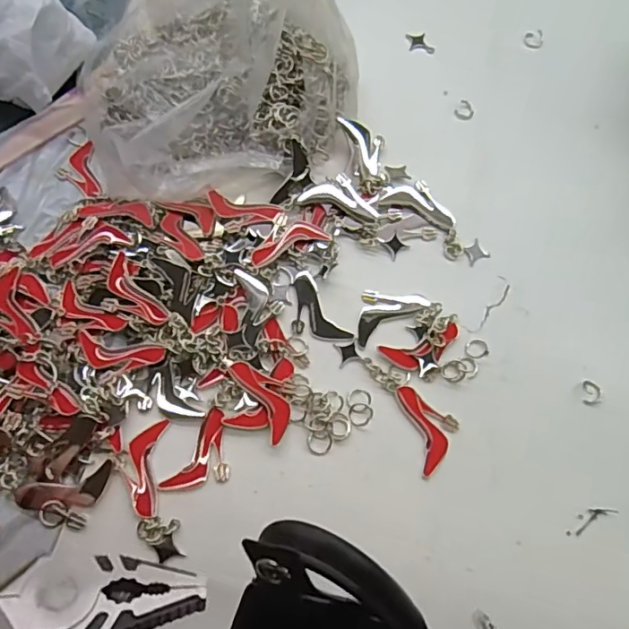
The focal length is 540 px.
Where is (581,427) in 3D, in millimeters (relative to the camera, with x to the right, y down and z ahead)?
(143, 61, 290)

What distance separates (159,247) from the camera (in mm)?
308

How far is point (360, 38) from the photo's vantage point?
378 mm

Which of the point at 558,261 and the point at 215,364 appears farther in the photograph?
the point at 558,261

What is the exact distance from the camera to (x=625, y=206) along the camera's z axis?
0.341 meters

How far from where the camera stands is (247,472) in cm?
27.3

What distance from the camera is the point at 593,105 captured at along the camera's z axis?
1.233 feet

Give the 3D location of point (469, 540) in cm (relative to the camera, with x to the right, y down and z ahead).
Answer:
(7.7, 11.1, 26.7)

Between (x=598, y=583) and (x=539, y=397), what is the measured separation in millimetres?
92

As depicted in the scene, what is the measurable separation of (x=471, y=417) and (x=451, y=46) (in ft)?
0.873

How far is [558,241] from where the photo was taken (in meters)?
0.330

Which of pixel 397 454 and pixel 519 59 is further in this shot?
pixel 519 59

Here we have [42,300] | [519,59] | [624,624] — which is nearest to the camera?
[624,624]

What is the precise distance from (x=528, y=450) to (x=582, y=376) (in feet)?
0.171

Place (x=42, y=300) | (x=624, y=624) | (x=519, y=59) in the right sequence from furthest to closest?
1. (x=519, y=59)
2. (x=42, y=300)
3. (x=624, y=624)

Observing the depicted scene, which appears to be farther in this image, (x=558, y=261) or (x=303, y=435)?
(x=558, y=261)

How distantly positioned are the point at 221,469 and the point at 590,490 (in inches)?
7.43

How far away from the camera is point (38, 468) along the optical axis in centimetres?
26.6

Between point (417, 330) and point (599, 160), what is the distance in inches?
6.96

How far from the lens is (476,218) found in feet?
1.105

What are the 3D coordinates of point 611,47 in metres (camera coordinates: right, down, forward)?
(0.218, -0.195, 0.397)

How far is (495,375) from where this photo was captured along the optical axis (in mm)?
299

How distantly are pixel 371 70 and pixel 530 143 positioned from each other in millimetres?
118
